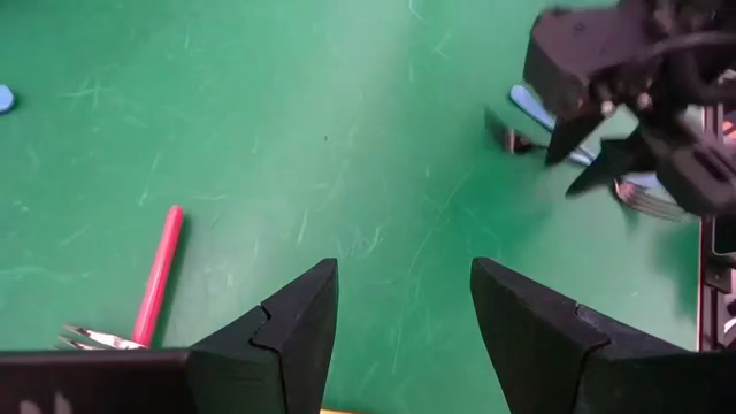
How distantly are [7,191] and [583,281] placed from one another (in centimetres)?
39.1

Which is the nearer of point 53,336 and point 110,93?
point 53,336

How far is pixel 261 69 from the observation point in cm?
29.1

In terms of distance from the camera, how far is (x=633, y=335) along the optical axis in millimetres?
62

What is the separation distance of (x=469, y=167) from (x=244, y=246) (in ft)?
0.588

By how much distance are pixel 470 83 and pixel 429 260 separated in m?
0.168

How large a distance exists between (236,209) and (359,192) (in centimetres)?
8.5

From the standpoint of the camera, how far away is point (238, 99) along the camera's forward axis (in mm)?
278

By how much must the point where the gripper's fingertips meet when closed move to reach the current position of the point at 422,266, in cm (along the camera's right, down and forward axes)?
(2.5, 2.0, 15.0)

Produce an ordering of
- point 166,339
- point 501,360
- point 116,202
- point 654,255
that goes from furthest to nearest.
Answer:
point 654,255 → point 116,202 → point 166,339 → point 501,360

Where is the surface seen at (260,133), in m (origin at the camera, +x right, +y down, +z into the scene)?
(-0.081, -0.056, 0.271)

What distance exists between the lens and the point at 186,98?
0.885ft

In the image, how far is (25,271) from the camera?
21.1 centimetres

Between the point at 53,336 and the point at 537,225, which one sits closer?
the point at 53,336

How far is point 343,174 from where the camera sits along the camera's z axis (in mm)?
273

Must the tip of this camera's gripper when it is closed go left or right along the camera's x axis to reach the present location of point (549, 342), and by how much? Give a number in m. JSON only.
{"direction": "right", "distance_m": 0.023}

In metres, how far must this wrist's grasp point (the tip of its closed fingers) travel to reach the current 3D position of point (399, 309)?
0.144

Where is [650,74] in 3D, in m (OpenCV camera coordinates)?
(0.138, -0.067, 0.182)

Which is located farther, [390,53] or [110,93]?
[390,53]

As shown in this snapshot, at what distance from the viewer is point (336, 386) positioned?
221 mm

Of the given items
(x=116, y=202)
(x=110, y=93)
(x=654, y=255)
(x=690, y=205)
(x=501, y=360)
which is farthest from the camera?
(x=654, y=255)

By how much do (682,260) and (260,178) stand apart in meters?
0.342

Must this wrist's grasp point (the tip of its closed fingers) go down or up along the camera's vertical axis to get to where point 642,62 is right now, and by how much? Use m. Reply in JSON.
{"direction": "up", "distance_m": 0.090}

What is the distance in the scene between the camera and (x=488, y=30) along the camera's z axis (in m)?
0.355

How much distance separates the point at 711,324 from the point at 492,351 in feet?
1.003

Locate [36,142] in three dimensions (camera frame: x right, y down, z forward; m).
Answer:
(-0.217, -0.044, 0.238)

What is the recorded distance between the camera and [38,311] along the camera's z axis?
20.5 cm
